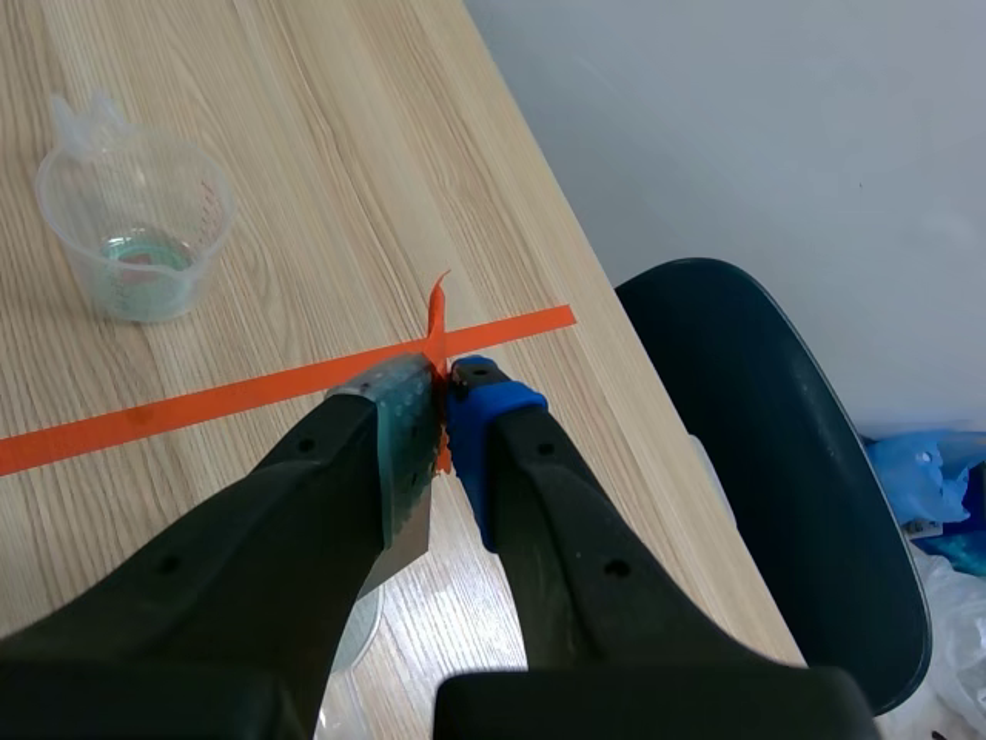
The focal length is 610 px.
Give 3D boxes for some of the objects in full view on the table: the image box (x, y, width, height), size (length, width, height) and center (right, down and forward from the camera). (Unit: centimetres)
- clear plastic measuring cup: [35, 92, 199, 230]; [18.2, 8.7, 8.5]; [-22.2, -11.2, 36.4] cm

